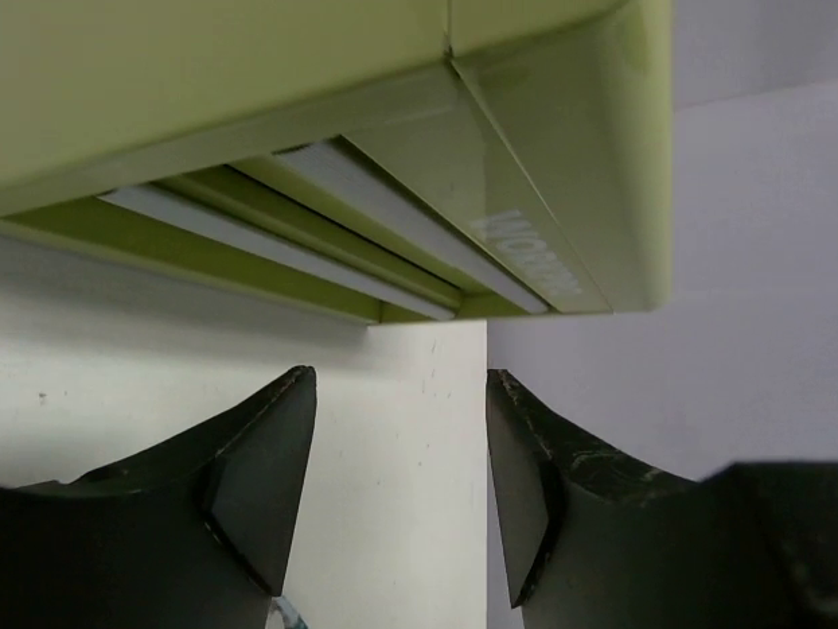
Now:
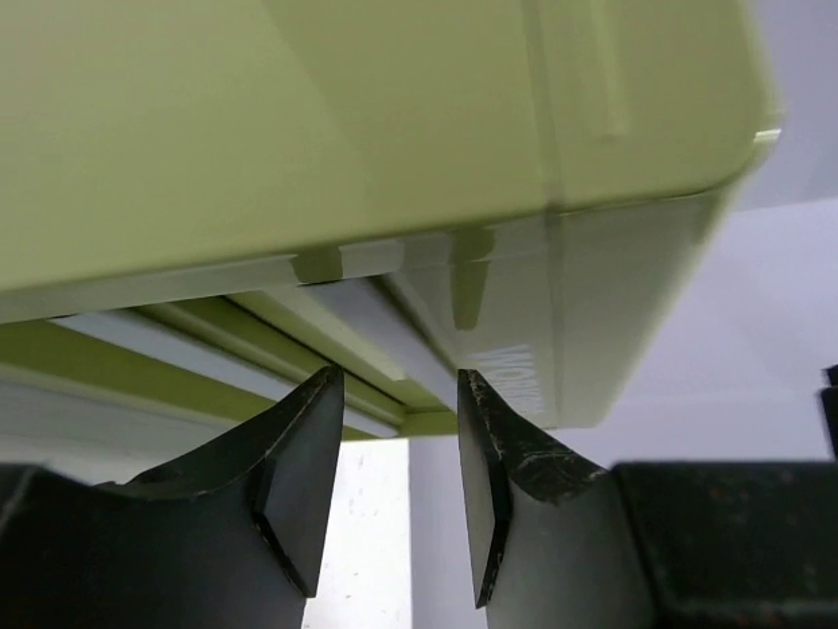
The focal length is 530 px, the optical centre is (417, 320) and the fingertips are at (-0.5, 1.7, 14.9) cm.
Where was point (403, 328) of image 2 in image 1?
[398, 198]
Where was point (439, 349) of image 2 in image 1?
[442, 219]
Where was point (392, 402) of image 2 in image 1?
[445, 285]
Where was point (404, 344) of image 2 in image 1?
[409, 216]
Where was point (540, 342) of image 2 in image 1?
[528, 207]
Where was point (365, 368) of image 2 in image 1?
[406, 248]
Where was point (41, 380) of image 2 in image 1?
[117, 257]
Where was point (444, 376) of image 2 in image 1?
[472, 255]
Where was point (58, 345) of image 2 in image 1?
[117, 221]
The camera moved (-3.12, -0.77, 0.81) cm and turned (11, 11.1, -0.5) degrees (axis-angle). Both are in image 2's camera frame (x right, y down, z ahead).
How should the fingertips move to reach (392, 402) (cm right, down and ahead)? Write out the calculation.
In image 1: (445, 285)
Lens distortion: small
Without the rotation = (445, 285) rotated by (-11, -11.1, 0.5) degrees = (341, 387)
Parallax in x = 341 - 392 = -51 px
Pixels from centre = 341 - 417 = -76 px
Depth = (focal length · move right - pixels from centre · move ahead) / parallax = (530 · (-3.12) - (-76) · 0.81) / (-51) = (-1653.6 - (-61.56)) / (-51) = -1592.04 / (-51) = 31.2 cm
Right of the camera = (x - centre x) · depth / focal length = (392 - 417) · 31.2 / 530 = -1.5 cm
Down from the camera = (y - centre y) · depth / focal length = (402 - 320) · 31.2 / 530 = 4.8 cm
From the fingertips = (right, down, depth) - fingertips = (-1.5, 4.8, 31.2) - (-0.5, 1.7, 14.9) = (-1.0, 3.1, 16.3) cm
Between the fingers? no
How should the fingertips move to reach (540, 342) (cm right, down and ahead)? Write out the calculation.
In image 1: (528, 207)
Lens distortion: small
Without the rotation = (528, 207) rotated by (-11, -11.1, 0.5) degrees = (423, 312)
Parallax in x = 423 - 540 = -117 px
Pixels from centre = 423 - 417 = 6 px
Depth = (focal length · move right - pixels from centre · move ahead) / parallax = (530 · (-3.12) - 6 · 0.81) / (-117) = (-1653.6 - 4.86) / (-117) = -1658.46 / (-117) = 14.2 cm
Right of the camera = (x - centre x) · depth / focal length = (540 - 417) · 14.2 / 530 = 3.3 cm
Down from the camera = (y - centre y) · depth / focal length = (342 - 320) · 14.2 / 530 = 0.6 cm
From the fingertips = (right, down, depth) - fingertips = (3.3, 0.6, 14.2) - (-0.5, 1.7, 14.9) = (3.8, -1.1, -0.7) cm
Between the fingers? maybe
